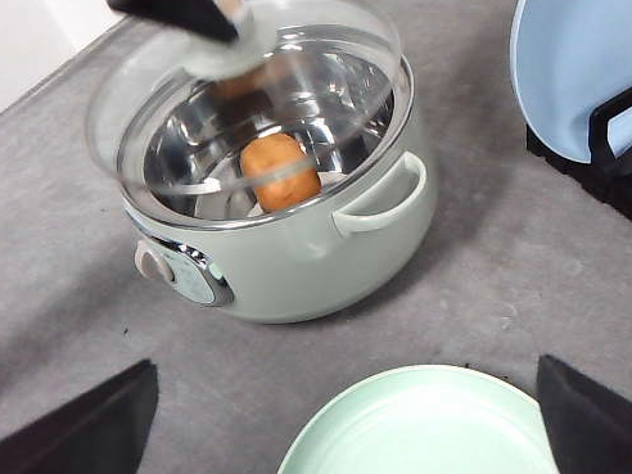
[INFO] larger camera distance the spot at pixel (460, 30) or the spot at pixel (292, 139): The spot at pixel (460, 30).
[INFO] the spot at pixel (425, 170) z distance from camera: 0.39 meters.
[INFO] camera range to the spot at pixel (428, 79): 0.65 meters.
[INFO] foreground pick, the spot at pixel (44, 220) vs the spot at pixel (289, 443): The spot at pixel (289, 443).
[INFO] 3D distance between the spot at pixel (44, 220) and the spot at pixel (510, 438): 0.54 meters.
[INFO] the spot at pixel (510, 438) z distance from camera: 0.36 meters.
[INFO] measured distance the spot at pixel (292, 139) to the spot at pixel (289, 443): 0.24 meters.
